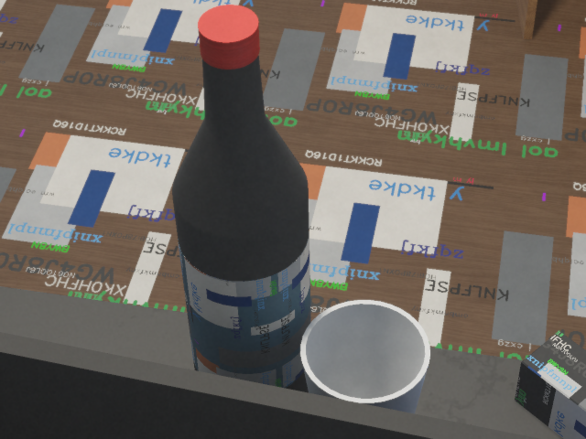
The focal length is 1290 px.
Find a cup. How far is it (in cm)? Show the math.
Pixel: (366, 355)
Endpoints: (302, 338), (427, 363)
Size in pixels = √((427 - 302)² + (363 - 338)²) = 127 px
Physical size ≈ 7.4 cm
Depth = focal length · physical size / size in pixels = 1290 · 7.4 / 127 = 75.2 cm
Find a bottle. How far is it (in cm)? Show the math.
Pixel: (242, 219)
Endpoints: (173, 201), (308, 197)
Size in pixels = √((308 - 173)² + (201 - 197)²) = 135 px
Physical size ≈ 7.4 cm
Depth = focal length · physical size / size in pixels = 1290 · 7.4 / 135 = 70.7 cm
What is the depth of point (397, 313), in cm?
76.8
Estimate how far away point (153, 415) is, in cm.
73.6
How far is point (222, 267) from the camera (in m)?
0.71
